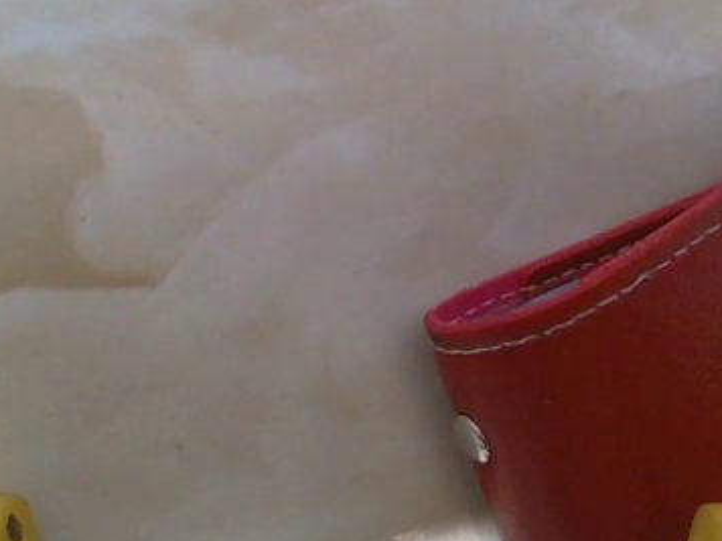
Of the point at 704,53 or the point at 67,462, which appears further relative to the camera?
the point at 704,53

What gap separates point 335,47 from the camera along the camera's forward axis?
0.324 feet

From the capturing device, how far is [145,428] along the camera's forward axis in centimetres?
9.8

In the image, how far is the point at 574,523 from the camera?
0.100m

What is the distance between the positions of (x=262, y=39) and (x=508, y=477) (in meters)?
0.062

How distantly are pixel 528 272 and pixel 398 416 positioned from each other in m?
0.026

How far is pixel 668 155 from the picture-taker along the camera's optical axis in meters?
0.117

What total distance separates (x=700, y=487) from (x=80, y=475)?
0.077 metres

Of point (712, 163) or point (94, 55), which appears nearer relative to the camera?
point (94, 55)

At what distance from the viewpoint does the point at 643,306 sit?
0.095 m

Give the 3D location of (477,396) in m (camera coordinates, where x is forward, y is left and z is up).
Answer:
(0.097, -0.014, -0.015)

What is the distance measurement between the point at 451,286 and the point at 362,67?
0.031 meters

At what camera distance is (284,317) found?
0.333 ft

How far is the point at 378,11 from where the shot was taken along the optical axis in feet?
0.327

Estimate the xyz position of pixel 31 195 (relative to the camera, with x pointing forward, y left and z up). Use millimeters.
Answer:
(90, 37, 9)

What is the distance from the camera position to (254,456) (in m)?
0.103

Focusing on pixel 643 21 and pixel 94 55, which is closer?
pixel 94 55

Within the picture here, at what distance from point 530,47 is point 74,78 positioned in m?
0.059

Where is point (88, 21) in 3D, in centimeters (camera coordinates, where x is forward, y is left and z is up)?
(8.9, 3.1, 2.8)

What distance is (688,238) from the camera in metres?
0.096

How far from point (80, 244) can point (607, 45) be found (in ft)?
0.247
